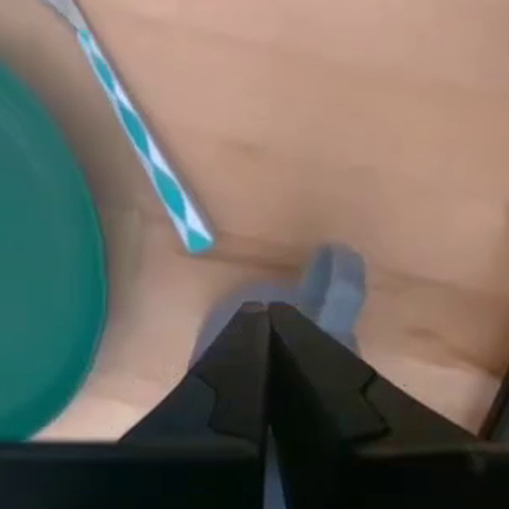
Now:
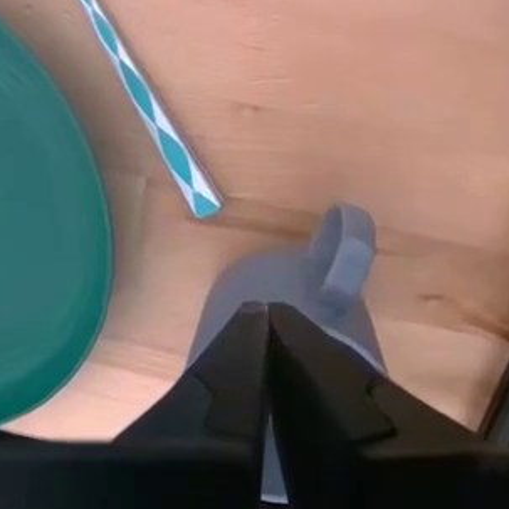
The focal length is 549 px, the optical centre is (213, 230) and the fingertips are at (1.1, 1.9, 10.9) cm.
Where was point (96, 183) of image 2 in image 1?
[91, 218]
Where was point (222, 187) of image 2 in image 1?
[215, 223]
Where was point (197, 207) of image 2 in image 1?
[190, 242]
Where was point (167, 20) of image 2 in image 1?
[163, 62]
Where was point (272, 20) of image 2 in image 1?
[266, 63]
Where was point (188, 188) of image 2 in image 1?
[182, 224]
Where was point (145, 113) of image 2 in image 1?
[141, 150]
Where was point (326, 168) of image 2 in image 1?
[317, 207]
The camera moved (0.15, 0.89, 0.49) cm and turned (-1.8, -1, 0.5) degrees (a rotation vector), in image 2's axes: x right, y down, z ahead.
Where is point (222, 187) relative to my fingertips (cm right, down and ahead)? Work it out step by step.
Same point in image 1: (215, 223)
Lens distortion: small
With the camera's turn undone = (215, 223) rotated by (1.8, 1, -0.5) degrees = (224, 206)
Disparity in y = 206 - 187 = 19 px
Pixels from centre = 206 - 230 = -24 px
Depth = (focal length * move down - pixels from centre * move ahead) / disparity = (549 * 0.89 - (-24) * 0.49) / 19 = (488.61 - (-11.76)) / 19 = 500.37 / 19 = 26.3 cm
Right of the camera = (x - centre x) * depth / focal length = (222 - 213) * 26.3 / 549 = 0.4 cm
Down from the camera = (y - centre y) * depth / focal length = (187 - 230) * 26.3 / 549 = -2.1 cm
From the fingertips = (right, down, depth) - fingertips = (0.4, -2.1, 26.3) - (1.1, 1.9, 10.9) = (-0.7, -4.0, 15.4) cm
Between the fingers? no
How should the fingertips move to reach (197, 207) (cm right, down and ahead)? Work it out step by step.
Same point in image 1: (190, 242)
Lens distortion: small
With the camera's turn undone = (190, 242) rotated by (1.8, 1, -0.5) degrees = (200, 225)
Disparity in y = 225 - 207 = 18 px
Pixels from centre = 225 - 230 = -5 px
Depth = (focal length * move down - pixels from centre * move ahead) / disparity = (549 * 0.89 - (-5) * 0.49) / 18 = (488.61 - (-2.45)) / 18 = 491.06 / 18 = 27.3 cm
Right of the camera = (x - centre x) * depth / focal length = (197 - 213) * 27.3 / 549 = -0.8 cm
Down from the camera = (y - centre y) * depth / focal length = (207 - 230) * 27.3 / 549 = -1.1 cm
From the fingertips = (right, down, depth) - fingertips = (-0.8, -1.1, 27.3) - (1.1, 1.9, 10.9) = (-1.9, -3.0, 16.4) cm
Between the fingers? no
